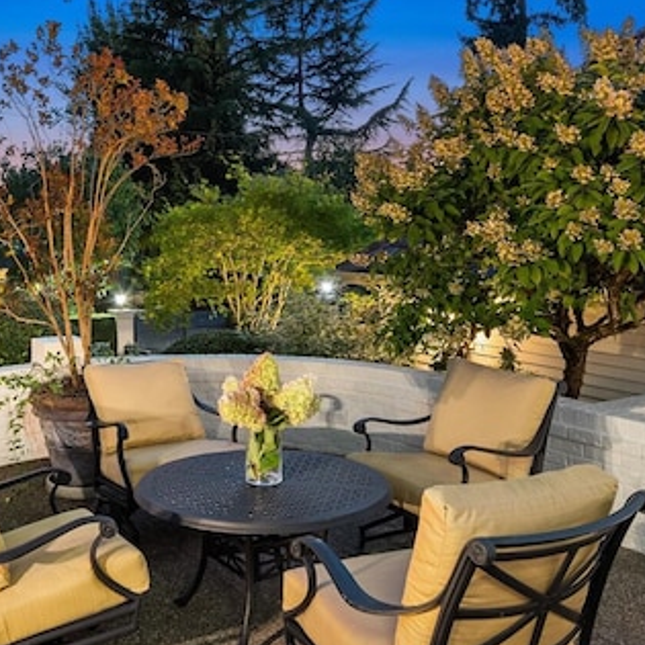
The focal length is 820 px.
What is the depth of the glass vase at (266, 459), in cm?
375.6
